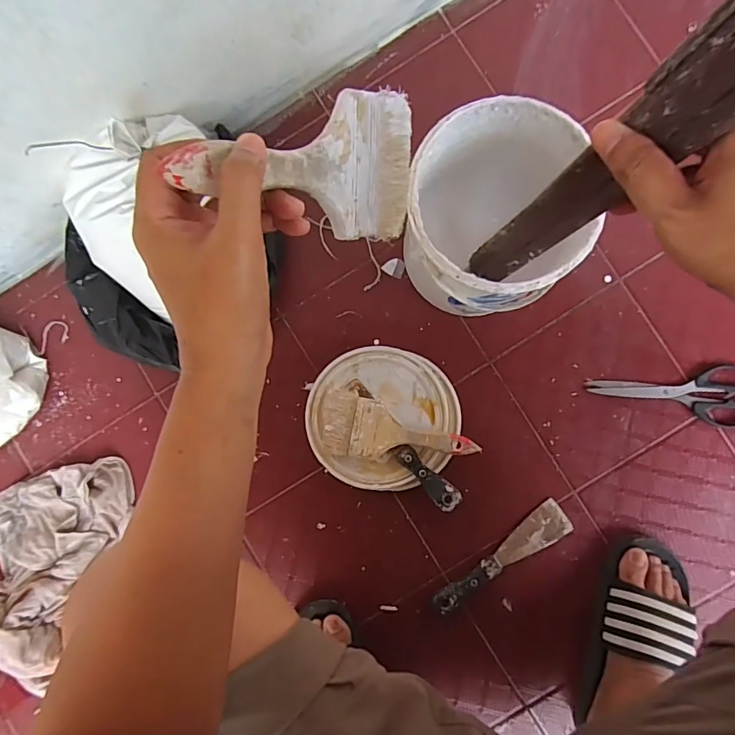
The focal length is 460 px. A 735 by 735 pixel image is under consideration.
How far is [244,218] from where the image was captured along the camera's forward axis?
236mm

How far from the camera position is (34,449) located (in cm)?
63.6

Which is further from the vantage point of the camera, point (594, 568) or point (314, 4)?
point (594, 568)

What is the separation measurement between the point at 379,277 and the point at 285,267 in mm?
130

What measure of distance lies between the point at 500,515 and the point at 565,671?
0.731 ft

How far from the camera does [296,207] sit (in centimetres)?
28.4

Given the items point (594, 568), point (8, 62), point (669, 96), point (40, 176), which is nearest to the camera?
point (669, 96)

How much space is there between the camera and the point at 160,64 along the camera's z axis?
0.487 m

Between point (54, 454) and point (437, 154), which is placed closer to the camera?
point (437, 154)

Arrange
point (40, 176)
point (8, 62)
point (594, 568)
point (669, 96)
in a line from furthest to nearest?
point (594, 568), point (40, 176), point (8, 62), point (669, 96)

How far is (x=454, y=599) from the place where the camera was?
59.3cm

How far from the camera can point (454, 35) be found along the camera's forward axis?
0.639 metres

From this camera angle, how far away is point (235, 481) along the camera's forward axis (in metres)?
0.273

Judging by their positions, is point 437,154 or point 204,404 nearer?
point 204,404

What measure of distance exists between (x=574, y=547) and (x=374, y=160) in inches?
21.25

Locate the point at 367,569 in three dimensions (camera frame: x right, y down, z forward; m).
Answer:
(0.000, 0.269, 0.618)

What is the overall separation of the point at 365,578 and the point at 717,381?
0.531m

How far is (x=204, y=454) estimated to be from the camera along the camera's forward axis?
0.251 metres

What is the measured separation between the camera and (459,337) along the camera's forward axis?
2.023 ft

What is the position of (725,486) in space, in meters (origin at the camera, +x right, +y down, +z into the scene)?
(0.461, 0.153, 0.597)

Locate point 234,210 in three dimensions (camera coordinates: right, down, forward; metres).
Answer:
(-0.067, -0.079, 0.234)

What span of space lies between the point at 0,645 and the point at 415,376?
23.99 inches

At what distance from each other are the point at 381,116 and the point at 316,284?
1.047 ft
